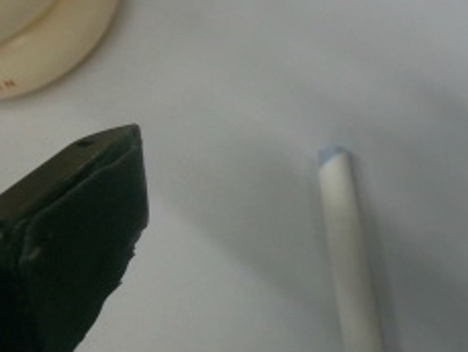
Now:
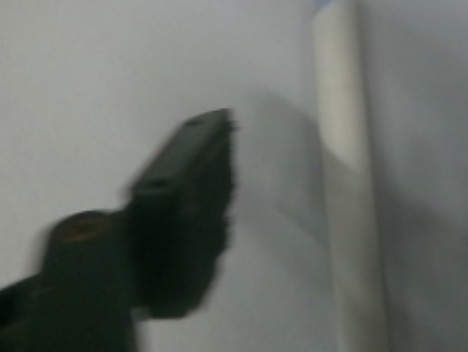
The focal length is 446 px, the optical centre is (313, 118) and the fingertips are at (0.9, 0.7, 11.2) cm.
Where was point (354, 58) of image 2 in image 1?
[351, 198]
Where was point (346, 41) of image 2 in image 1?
[344, 186]
